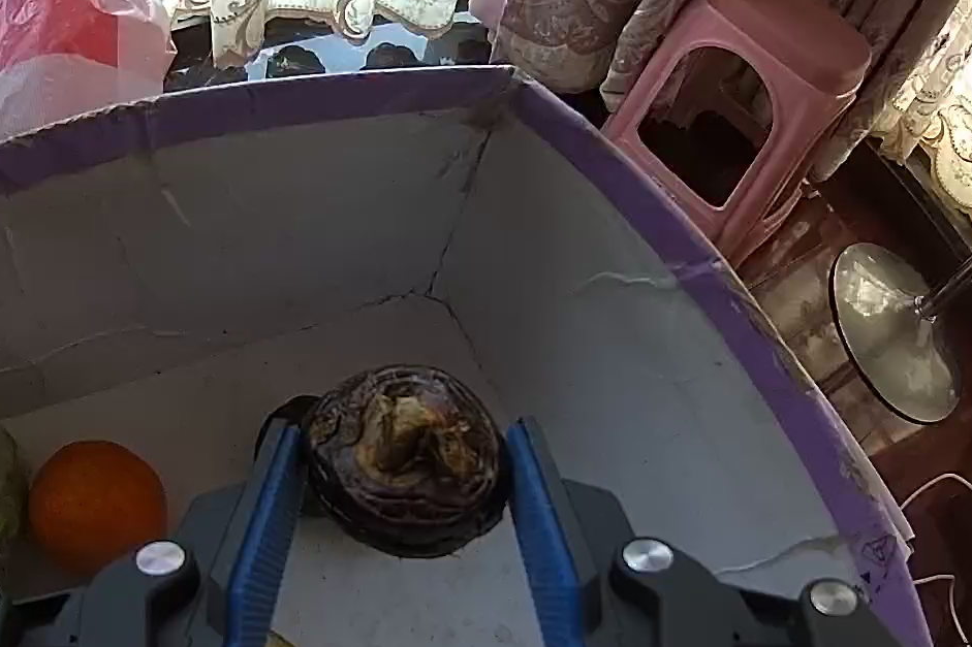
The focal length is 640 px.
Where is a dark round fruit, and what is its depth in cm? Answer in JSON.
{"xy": [400, 443], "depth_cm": 10.8}
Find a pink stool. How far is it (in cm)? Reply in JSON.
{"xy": [808, 57], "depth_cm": 72.2}
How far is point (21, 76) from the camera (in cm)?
14.6
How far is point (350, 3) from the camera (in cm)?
101.0
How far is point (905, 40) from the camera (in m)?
0.883
